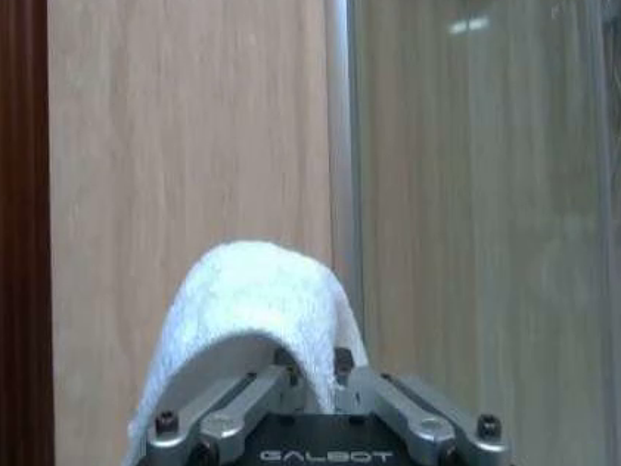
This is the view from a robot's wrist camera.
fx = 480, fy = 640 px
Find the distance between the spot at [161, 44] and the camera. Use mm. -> 520 millimetres
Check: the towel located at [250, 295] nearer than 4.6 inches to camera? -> no
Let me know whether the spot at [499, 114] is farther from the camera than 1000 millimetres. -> no
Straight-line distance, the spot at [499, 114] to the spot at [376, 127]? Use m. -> 0.189 metres
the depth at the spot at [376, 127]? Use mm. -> 792 millimetres
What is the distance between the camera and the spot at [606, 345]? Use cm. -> 61.9 centimetres
